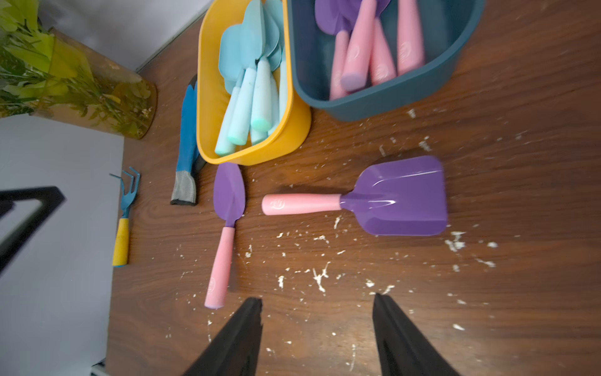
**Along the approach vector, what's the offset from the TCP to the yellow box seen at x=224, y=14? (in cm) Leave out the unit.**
34.3

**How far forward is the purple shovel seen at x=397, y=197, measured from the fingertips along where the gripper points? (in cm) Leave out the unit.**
12.4

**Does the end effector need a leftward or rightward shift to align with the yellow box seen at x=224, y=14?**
left

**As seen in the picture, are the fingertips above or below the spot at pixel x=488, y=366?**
above

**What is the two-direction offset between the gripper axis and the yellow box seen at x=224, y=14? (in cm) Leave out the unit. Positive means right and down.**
(-13.8, -16.8)

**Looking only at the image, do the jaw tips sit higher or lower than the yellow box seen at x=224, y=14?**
lower

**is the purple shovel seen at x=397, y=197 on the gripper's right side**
yes

